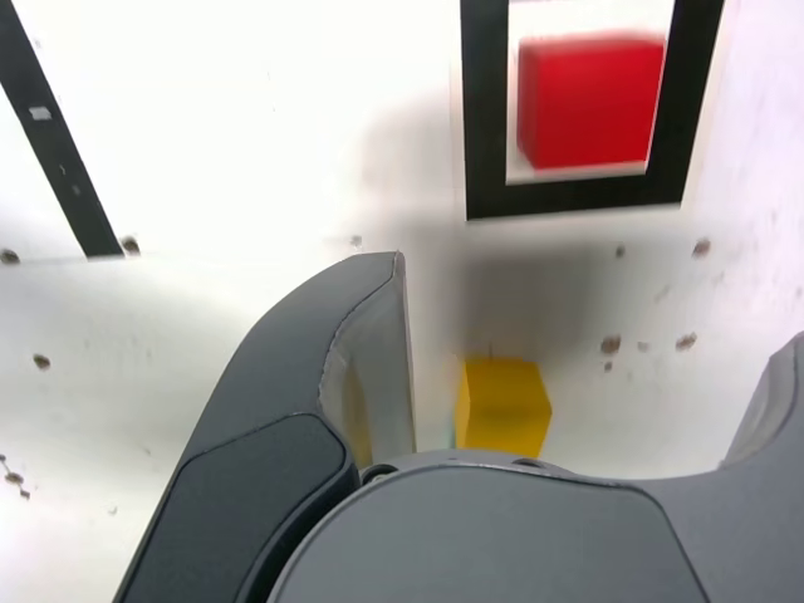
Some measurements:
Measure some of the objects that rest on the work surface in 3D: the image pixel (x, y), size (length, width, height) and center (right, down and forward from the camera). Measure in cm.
- red block: [584, 102]; [4.1, 3.9, 4.1]; [6.5, -7.6, 18.1] cm
- yellow block: [504, 405]; [4.3, 3.2, 3.8]; [5.1, 5.3, 26.2] cm

